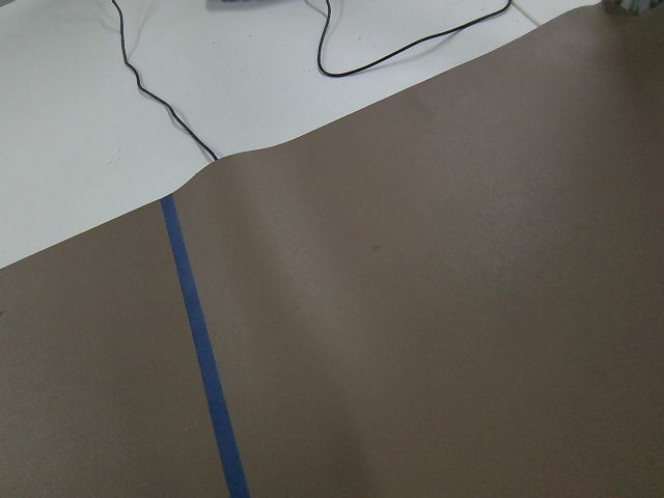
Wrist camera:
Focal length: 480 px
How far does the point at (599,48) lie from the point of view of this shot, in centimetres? 34.8 cm from the camera.
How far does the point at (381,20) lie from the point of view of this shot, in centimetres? 58.6 cm from the camera.
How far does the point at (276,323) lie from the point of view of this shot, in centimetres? 29.0 cm from the camera.
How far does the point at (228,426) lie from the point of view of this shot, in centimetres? 26.4 cm from the camera.
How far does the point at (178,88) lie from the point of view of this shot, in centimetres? 59.9 cm from the camera.
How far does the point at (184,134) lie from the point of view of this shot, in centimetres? 55.4 cm from the camera.
